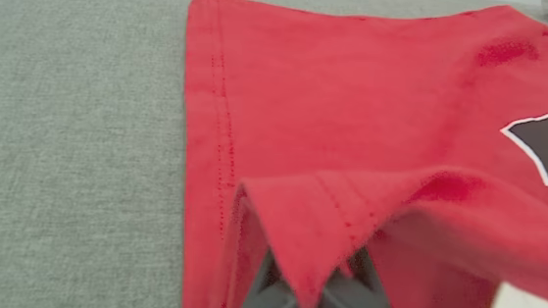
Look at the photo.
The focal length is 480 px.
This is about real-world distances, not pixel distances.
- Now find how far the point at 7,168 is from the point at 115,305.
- Around 2.8 inches.
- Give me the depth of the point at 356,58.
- Around 9.8 inches.
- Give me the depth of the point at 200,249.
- Around 6.1 inches.
